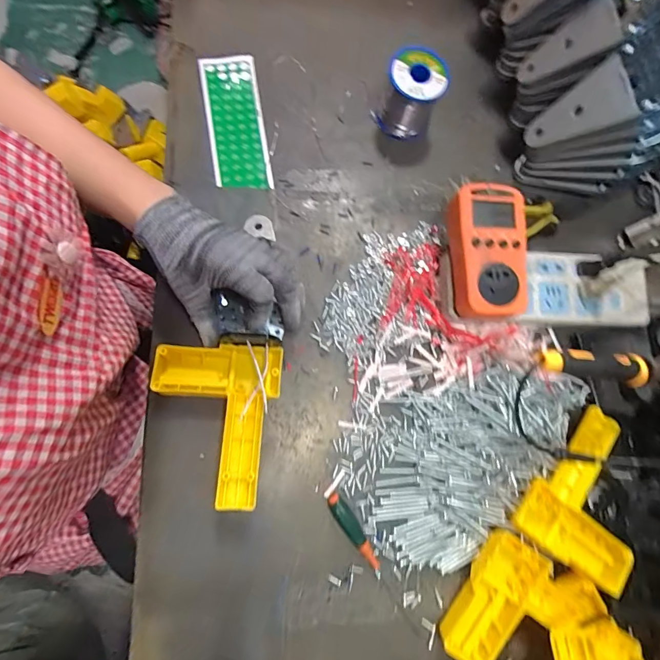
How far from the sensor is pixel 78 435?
0.270 meters

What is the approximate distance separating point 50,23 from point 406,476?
1997 millimetres

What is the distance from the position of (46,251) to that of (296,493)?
0.937 ft

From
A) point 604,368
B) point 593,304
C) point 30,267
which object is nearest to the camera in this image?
point 30,267

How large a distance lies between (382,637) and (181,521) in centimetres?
21.5

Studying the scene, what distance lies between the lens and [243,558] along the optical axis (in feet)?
1.189

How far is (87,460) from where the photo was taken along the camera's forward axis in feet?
1.071

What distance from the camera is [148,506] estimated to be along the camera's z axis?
1.210 feet

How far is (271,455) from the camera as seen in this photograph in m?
0.385

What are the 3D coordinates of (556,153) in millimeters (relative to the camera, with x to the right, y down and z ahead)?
(249, -193, 427)

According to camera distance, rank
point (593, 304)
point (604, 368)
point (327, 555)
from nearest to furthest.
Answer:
point (604, 368) < point (327, 555) < point (593, 304)

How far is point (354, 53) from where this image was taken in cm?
51.4

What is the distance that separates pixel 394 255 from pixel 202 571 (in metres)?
0.367

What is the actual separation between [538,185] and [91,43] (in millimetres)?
1724

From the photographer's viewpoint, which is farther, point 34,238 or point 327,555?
point 327,555

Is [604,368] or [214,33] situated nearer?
[604,368]

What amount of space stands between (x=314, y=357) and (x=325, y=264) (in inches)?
4.11

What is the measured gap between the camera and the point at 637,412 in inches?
16.74

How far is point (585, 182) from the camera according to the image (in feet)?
1.520

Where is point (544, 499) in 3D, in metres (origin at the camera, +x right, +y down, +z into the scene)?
(0.212, 0.167, 0.378)

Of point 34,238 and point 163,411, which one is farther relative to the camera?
point 163,411

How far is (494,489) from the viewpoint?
1.239 ft

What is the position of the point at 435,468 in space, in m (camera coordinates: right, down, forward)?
(0.105, 0.138, 0.385)
